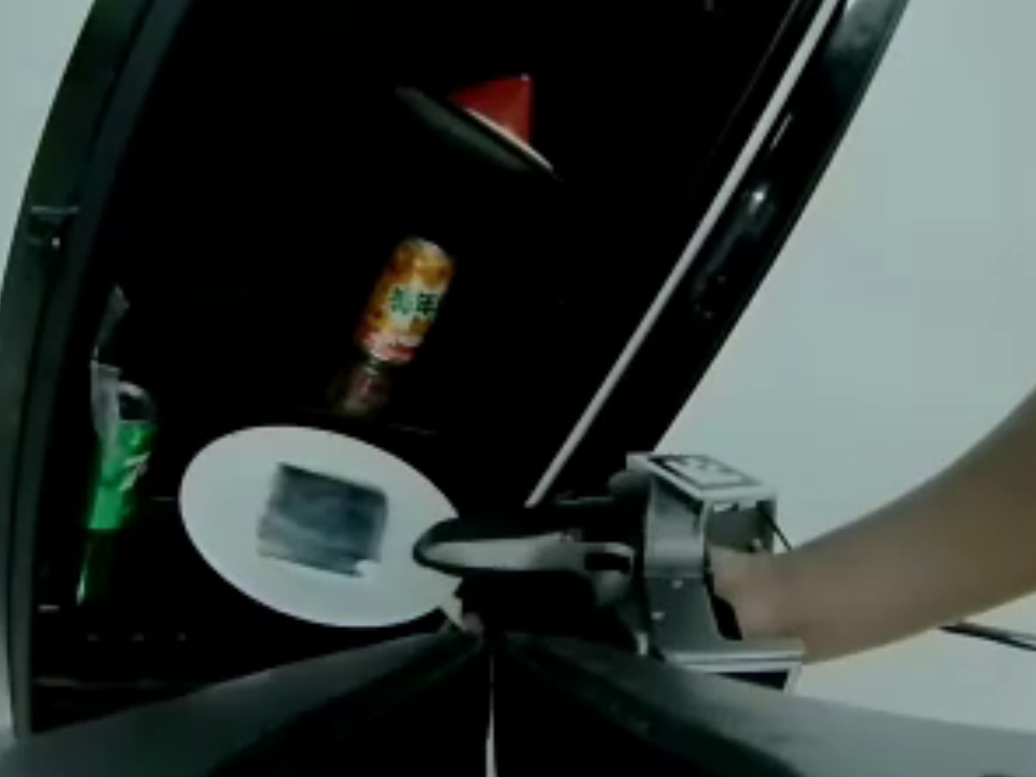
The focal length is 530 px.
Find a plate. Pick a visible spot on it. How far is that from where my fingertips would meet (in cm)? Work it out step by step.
Where the fingertips would meet: pixel (510, 629), depth ≈ 11.0 cm
Plate: pixel (204, 502), depth ≈ 23.6 cm
Ahead = object depth − fingertip depth = 23.6 − 11.0 = 12.6 cm
Right of the fingertips ≈ -13.8 cm
Down from the fingertips ≈ 0.3 cm
Total distance = √(ahead² + right² + down²) = √(12.6² + (-13.8)² + 0.3²) = 18.7 cm
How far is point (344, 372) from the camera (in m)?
0.48
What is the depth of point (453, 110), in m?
0.34
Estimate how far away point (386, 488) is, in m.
0.29
